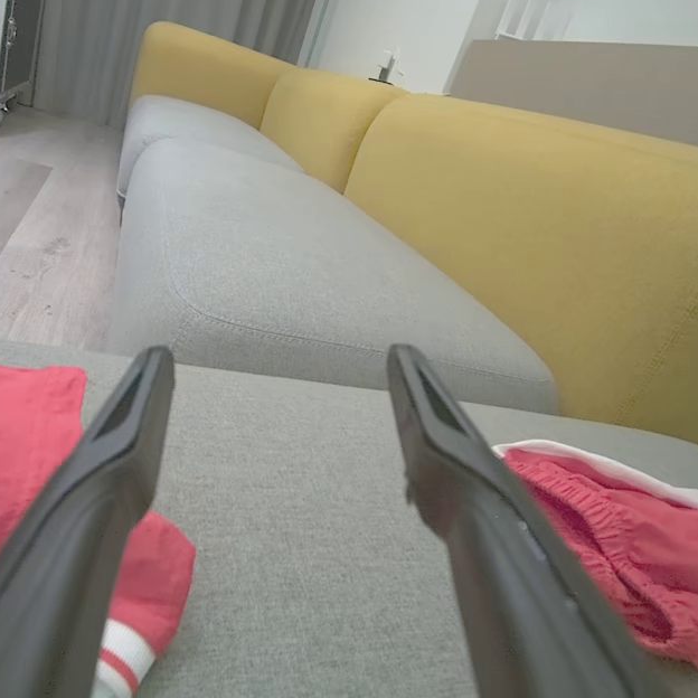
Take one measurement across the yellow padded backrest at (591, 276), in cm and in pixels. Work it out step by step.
True size ≈ 41.5 cm
Edges: (561, 394), (629, 133)
Size in the image = sqrt((629 - 561)^2 + (394 - 133)^2) = 270 px
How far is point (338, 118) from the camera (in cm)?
172.0
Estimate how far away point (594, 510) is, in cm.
25.6
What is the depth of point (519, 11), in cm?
168.5
